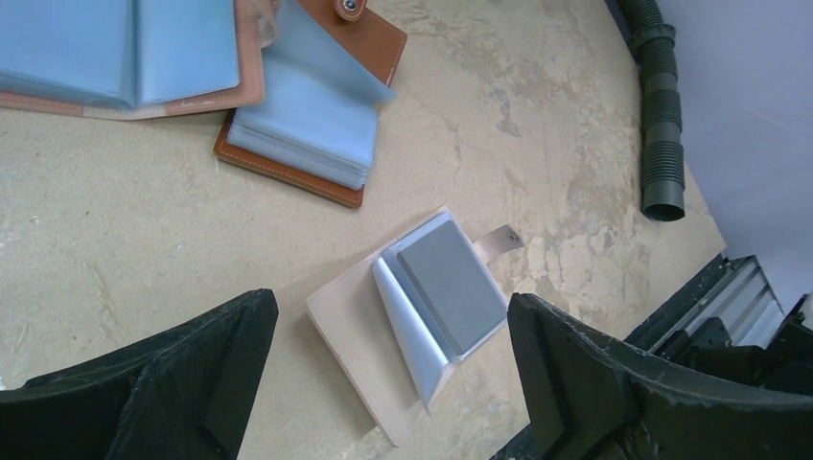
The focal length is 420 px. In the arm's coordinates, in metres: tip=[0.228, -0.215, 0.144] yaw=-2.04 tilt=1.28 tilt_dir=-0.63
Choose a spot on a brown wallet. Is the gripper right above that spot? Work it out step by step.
Brown wallet: at (371, 38)
Spot straight below the gripper: (294, 345)
Gap right in the image ≈ 0.023 m
Gap up in the image ≈ 0.229 m
Image right, in the arm's axes = (cos(yaw), sin(yaw)) = (cos(-2.04), sin(-2.04)) = (-0.452, -0.892)
Image up, in the arm's axes = (-sin(yaw), cos(yaw)) = (0.892, -0.452)
Move = gap right * image right + gap up * image up = 0.023 * (-0.452, -0.892) + 0.229 * (0.892, -0.452) = (0.194, -0.124) m
New position = tip + move = (0.228, -0.215) + (0.194, -0.124) = (0.422, -0.339) m
Distance to move = sqrt(0.194^2 + (-0.124)^2) = 0.230 m
Lined up (within 0.02 m)? 0.230 >= 0.02, so no
